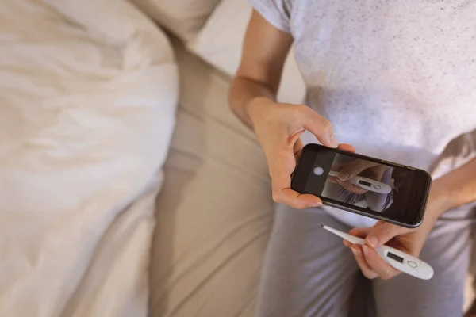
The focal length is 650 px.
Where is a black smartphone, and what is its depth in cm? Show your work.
Location: (362, 184)
Endpoints: (296, 166), (426, 201)
Size in the image = sqrt((426 - 296)^2 + (201 - 166)^2) = 135 px
True size ≈ 13.2 cm
Depth = focal length * true size / size in the image = 650 * 13.2 / 135 = 63.6 cm
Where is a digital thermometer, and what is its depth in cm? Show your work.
Location: (393, 257)
Endpoints: (320, 224), (432, 275)
Size in the image = sqrt((432 - 320)^2 + (275 - 224)^2) = 123 px
True size ≈ 12.6 cm
Depth = focal length * true size / size in the image = 650 * 12.6 / 123 = 66.6 cm
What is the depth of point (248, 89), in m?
0.79
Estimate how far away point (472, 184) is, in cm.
70.8
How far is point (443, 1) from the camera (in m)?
0.60
